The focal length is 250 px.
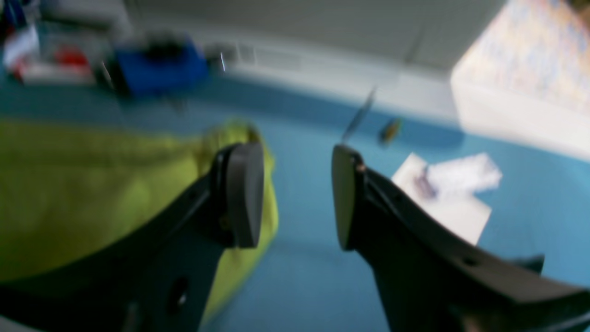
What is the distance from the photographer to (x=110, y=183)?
313 millimetres

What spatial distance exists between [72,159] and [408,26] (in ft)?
1.802

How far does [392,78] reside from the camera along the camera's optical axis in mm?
484

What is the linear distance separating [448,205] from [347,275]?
0.188 m

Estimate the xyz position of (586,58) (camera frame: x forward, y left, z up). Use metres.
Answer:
(0.600, -0.710, 0.264)

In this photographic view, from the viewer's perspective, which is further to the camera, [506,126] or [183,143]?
[506,126]

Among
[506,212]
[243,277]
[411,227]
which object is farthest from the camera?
[506,212]

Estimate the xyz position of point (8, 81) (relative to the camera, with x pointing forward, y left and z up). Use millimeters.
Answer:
(369, 431, 127)

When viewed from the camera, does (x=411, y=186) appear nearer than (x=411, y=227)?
No

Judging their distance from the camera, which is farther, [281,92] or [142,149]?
[281,92]

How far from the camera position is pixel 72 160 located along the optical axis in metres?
0.325

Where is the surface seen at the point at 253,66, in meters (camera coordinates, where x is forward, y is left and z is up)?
(0.452, 0.076, 0.179)

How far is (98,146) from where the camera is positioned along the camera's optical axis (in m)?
0.338

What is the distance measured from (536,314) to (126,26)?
0.597 m

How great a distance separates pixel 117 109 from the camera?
0.371m

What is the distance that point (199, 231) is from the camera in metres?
0.075

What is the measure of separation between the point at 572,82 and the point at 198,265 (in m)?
0.818

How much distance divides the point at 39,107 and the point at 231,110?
270mm

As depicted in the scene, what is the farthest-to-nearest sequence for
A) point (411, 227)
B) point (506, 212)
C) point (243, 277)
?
point (506, 212), point (243, 277), point (411, 227)

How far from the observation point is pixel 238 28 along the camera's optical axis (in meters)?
0.487

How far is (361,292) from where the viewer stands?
0.994 feet

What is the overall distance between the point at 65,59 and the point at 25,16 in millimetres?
133

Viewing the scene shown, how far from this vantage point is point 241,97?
0.415 metres
